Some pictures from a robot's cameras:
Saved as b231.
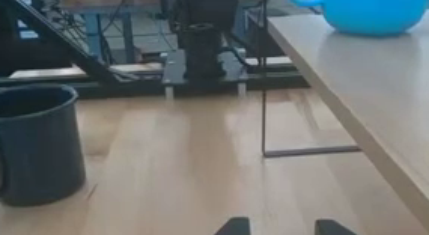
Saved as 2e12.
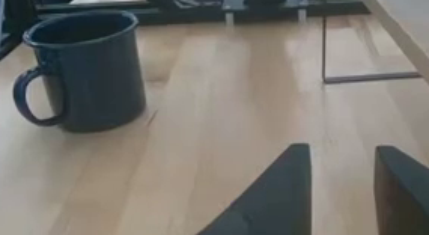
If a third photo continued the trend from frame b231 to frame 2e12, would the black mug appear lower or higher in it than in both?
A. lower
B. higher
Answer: B
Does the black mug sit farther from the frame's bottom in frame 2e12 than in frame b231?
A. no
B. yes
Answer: B
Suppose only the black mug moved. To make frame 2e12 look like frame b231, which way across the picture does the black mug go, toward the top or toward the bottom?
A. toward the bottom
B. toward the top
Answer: A
